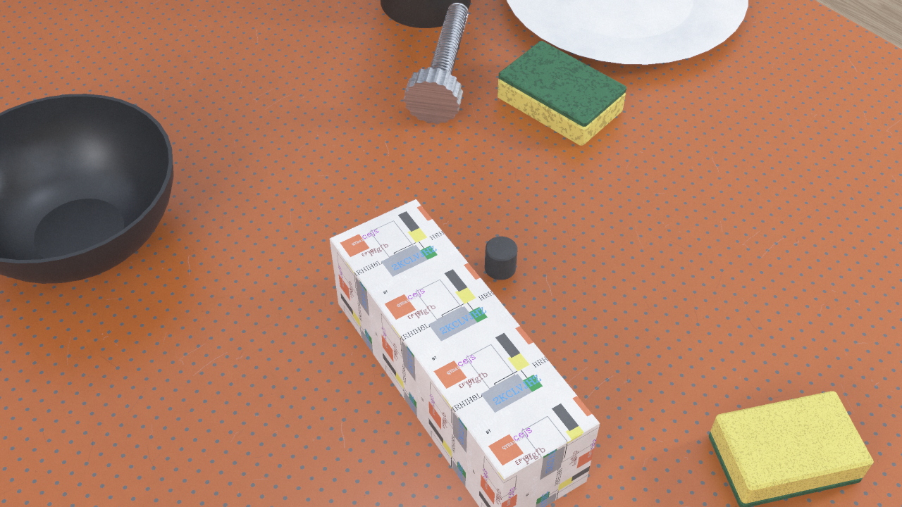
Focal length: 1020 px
The cylinder near (500, 258) has a depth from the camera of 0.754 m.
In this image, the depth of the bowl near (79, 185) is roughly 0.823 m.
Of the two, pixel (819, 97) and pixel (508, 299), the one nearest the camera is pixel (508, 299).
The actual distance between the cylinder near (500, 258) and the sponge near (789, 448) is close to 0.240 m.
Between pixel (530, 284) and the sponge near (789, 448), the object deeper in the scene is pixel (530, 284).
The depth at pixel (495, 493) is 0.610 m.
Relative to the camera, pixel (165, 172) sits at a depth of 0.782 m.
Pixel (392, 358) sits 0.686 m from the camera.
